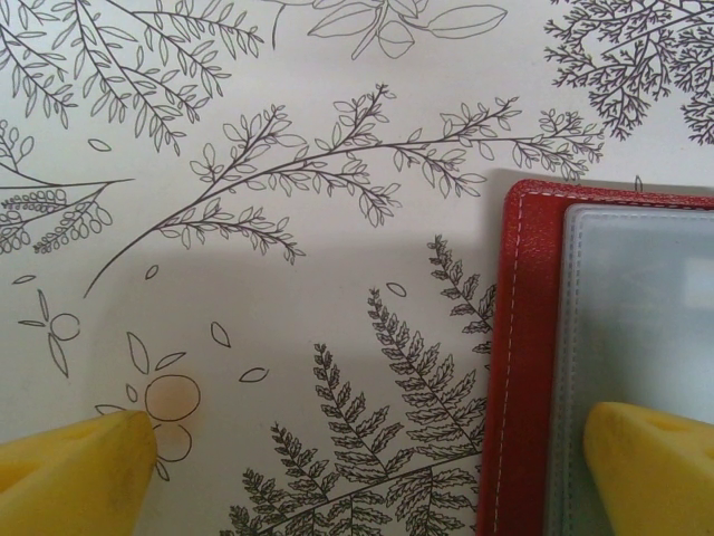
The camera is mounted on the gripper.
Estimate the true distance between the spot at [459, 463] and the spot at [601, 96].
0.097 meters
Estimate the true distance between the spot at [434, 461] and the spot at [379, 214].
0.059 meters
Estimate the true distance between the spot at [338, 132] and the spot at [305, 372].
0.058 meters
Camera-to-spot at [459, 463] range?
0.101 meters
